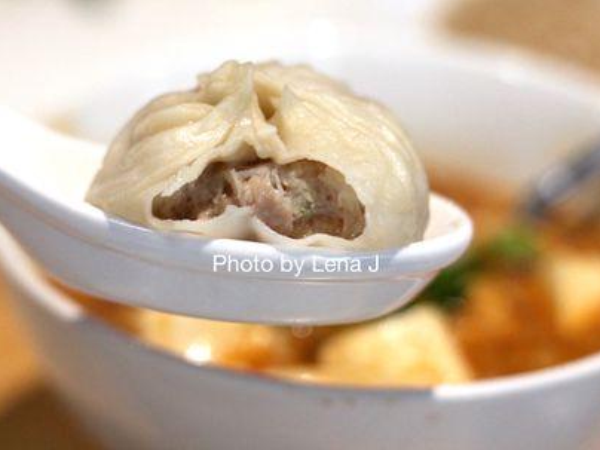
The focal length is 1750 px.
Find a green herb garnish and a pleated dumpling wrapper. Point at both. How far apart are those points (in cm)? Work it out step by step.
Green herb garnish: pixel (480, 262), depth ≈ 32.9 cm
Pleated dumpling wrapper: pixel (268, 162), depth ≈ 23.4 cm
Difference in the image plane ≈ 4.5 cm
Depth difference = 32.9 - 23.4 = 9.5 cm
Total distance = √(difference in the image plane² + depth difference²) = √(4.5² + 9.5²) = 10.5 cm
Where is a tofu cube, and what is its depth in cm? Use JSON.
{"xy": [395, 352], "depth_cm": 28.4}
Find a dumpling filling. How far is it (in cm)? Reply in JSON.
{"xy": [271, 198], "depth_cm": 23.3}
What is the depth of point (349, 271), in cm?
23.3
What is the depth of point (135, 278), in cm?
24.2
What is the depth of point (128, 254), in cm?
23.8
